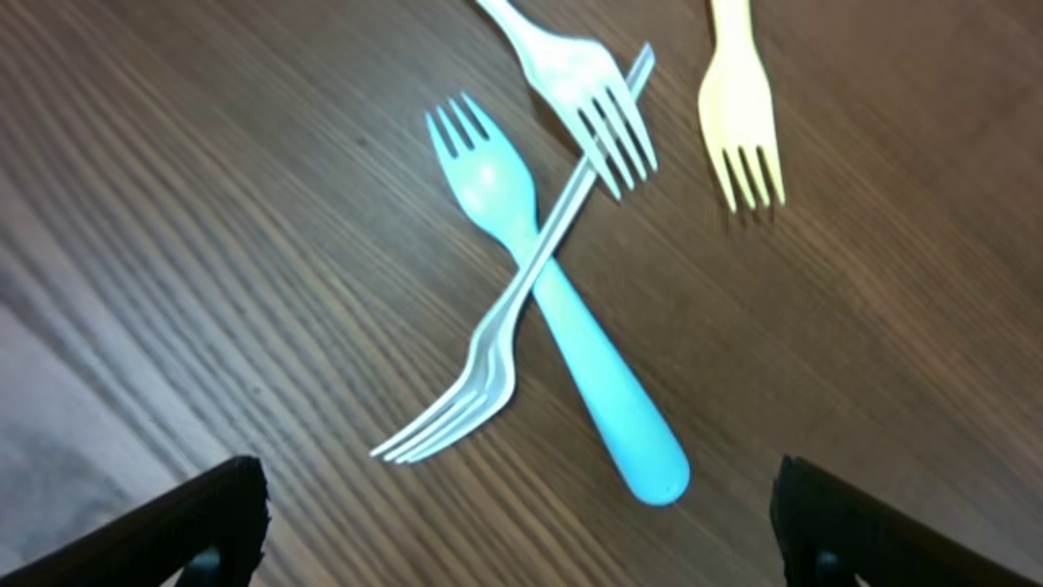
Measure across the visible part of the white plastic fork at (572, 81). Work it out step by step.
Real size: about 2.7 cm
Edges: (548, 100), (609, 54)
Apparent size = sqrt((609 - 548)^2 + (100 - 54)^2) = 76 px
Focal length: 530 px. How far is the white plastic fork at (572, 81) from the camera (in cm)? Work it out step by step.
Depth = focal length * real size / apparent size = 530 * 2.7 / 76 = 18.8 cm
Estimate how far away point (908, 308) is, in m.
0.18
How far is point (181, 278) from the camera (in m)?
0.19
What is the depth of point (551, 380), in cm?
18.5
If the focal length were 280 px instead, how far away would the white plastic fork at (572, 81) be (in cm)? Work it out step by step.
Depth = focal length * real size / apparent size = 280 * 2.7 / 76 = 9.9 cm
